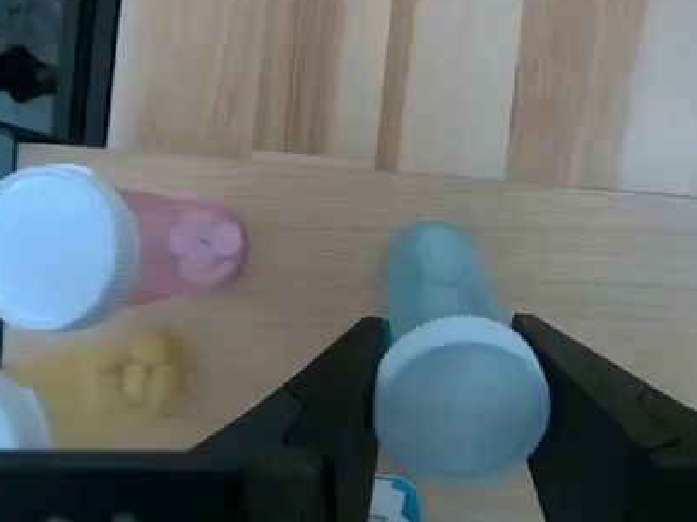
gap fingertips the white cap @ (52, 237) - 71 mm
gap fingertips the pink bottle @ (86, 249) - 66 mm
